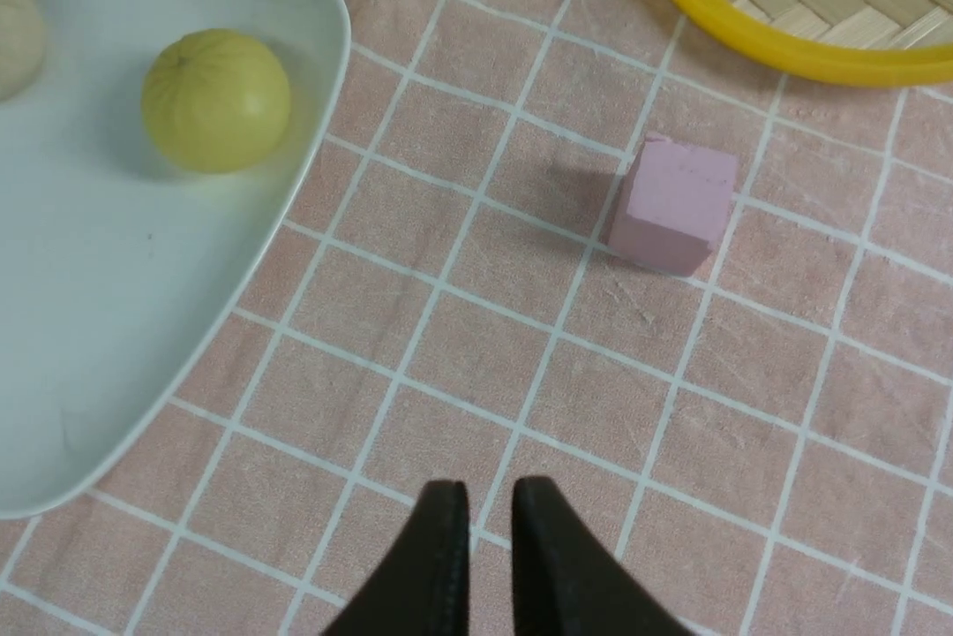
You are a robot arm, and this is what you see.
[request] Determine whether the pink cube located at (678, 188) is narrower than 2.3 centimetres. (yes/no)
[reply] No
